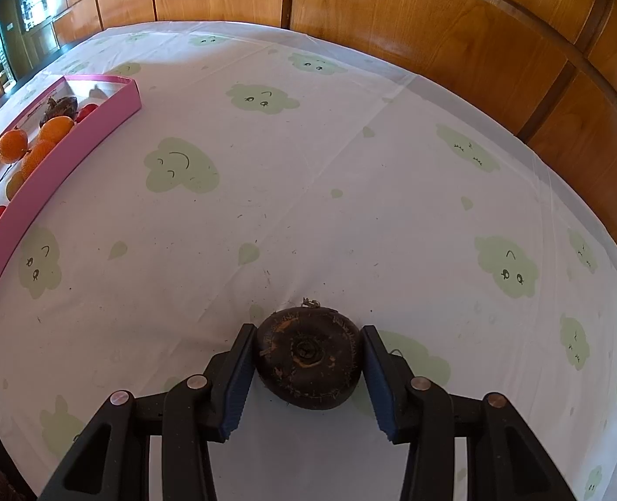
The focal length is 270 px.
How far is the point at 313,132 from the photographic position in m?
0.185

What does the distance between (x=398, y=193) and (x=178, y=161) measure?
0.149 meters

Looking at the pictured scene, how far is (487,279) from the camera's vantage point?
146mm

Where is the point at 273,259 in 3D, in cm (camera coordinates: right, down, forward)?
(-1.8, 0.4, 13.7)

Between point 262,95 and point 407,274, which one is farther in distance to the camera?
point 262,95

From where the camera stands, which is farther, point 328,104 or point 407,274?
point 328,104

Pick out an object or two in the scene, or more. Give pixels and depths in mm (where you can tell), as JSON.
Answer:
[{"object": "dark glass-fronted cabinet", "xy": [17, 29]}, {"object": "white tablecloth", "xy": [314, 165], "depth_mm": 169}, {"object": "dark fruit", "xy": [308, 357], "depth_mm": 96}]

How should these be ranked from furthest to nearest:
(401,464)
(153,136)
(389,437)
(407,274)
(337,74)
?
(337,74), (153,136), (407,274), (401,464), (389,437)

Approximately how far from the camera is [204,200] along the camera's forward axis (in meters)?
0.148

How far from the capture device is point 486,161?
0.664ft

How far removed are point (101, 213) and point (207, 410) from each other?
0.473ft

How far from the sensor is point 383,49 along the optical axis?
0.913 feet

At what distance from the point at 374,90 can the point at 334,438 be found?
27.8 cm

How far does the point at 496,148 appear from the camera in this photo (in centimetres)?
21.7

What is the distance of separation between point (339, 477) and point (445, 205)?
176 mm

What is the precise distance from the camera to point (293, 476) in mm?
88

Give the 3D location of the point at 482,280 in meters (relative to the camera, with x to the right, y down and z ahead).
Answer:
(0.111, 0.019, 0.145)

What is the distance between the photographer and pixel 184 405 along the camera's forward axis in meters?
0.062
